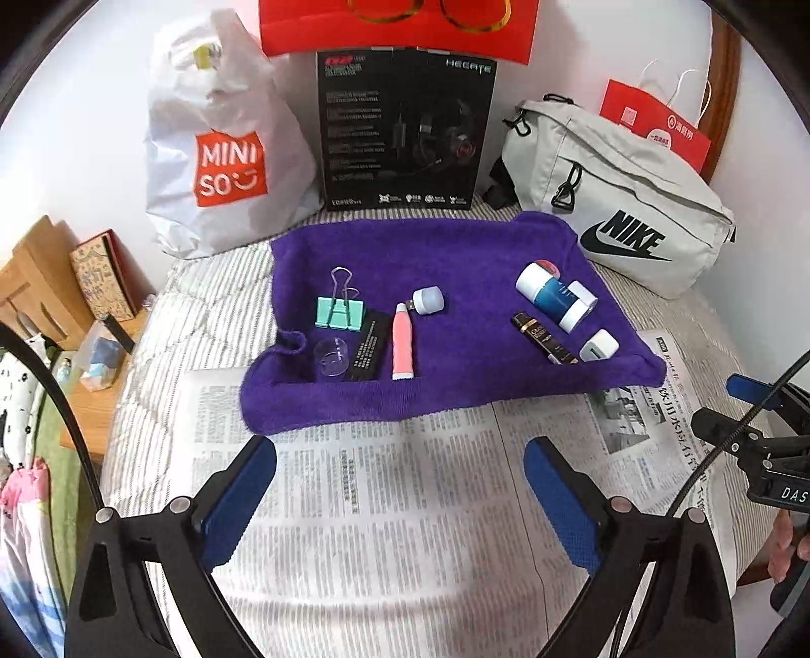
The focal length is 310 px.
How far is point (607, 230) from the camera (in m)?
0.316
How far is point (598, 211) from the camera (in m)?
0.307
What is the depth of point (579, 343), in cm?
27.6
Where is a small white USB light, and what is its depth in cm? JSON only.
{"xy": [429, 299], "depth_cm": 27.4}
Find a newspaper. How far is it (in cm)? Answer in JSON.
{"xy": [395, 506], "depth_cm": 19.4}
